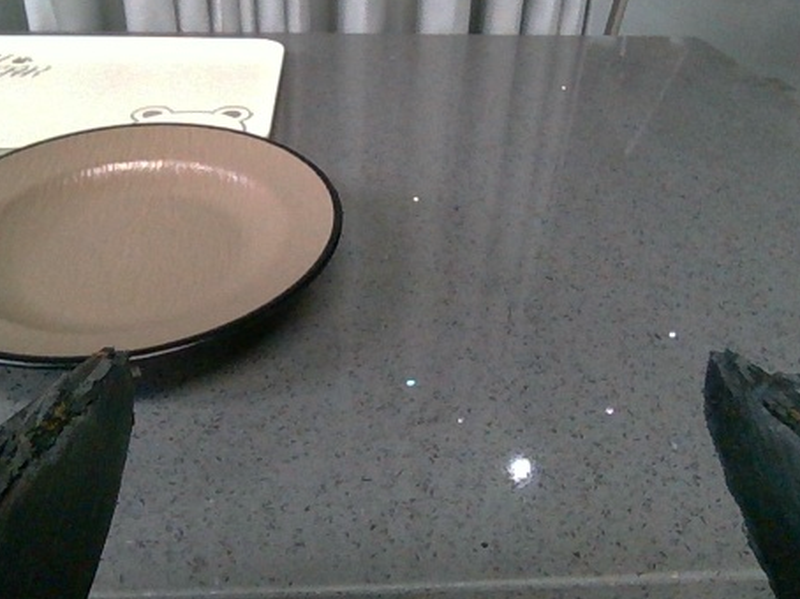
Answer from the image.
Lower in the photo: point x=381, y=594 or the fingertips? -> point x=381, y=594
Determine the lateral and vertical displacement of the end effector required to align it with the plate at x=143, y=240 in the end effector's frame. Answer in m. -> left 0.13 metres, down 0.15 metres
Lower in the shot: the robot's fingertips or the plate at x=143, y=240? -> the robot's fingertips
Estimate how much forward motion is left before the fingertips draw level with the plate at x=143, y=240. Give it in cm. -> around 27 centimetres
